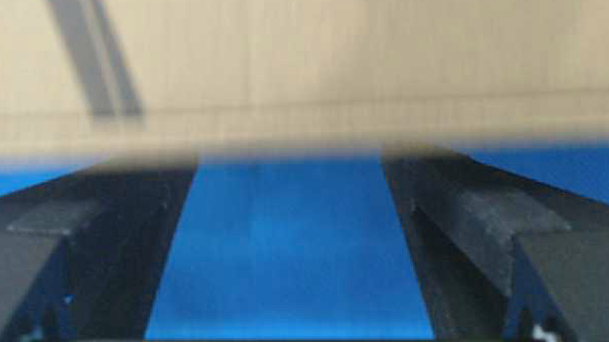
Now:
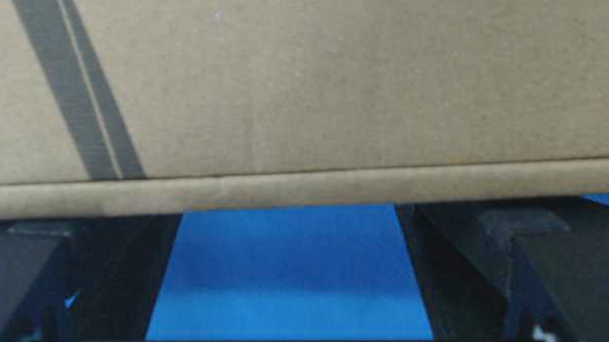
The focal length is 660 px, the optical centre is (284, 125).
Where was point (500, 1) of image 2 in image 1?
out of view
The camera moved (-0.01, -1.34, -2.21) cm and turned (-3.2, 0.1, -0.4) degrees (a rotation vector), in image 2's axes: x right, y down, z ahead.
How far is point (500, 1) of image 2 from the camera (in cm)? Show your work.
Same point in image 1: out of view, so can't triangulate
Estimated depth ≈ 8.1 cm
